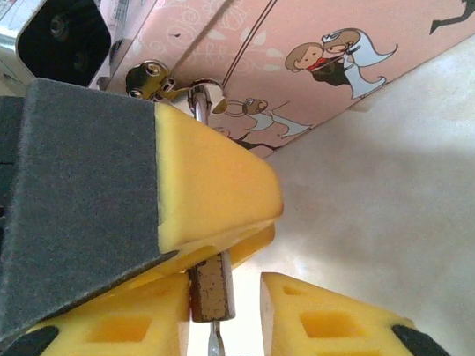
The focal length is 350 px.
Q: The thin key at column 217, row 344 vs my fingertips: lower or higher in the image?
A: The thin key at column 217, row 344 is lower in the image.
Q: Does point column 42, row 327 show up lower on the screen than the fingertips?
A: Yes.
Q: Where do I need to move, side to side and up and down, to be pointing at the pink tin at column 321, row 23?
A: To center the pink tin at column 321, row 23 on the tool axis, the gripper moves 28 mm right and 64 mm up.
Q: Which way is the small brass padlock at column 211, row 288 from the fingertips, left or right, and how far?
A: The lateral shift required before the jaws line up with the small brass padlock at column 211, row 288 is 4 mm left.
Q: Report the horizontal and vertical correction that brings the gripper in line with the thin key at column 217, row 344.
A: Aiming the tool tip at the thin key at column 217, row 344 without moving forward requires 2 mm left and 11 mm down.
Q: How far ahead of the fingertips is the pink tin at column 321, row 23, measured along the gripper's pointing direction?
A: The gripper's remaining advance to be level with the pink tin at column 321, row 23 is 38 mm.
